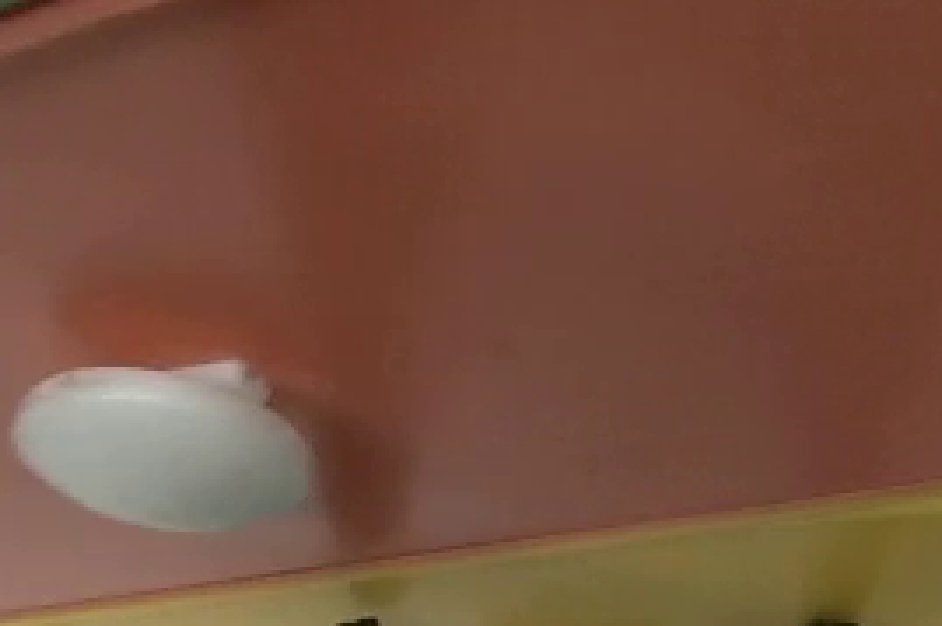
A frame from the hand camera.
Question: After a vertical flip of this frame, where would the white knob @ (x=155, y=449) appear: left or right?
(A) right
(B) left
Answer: (B) left

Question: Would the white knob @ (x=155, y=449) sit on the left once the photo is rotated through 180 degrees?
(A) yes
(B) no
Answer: (B) no

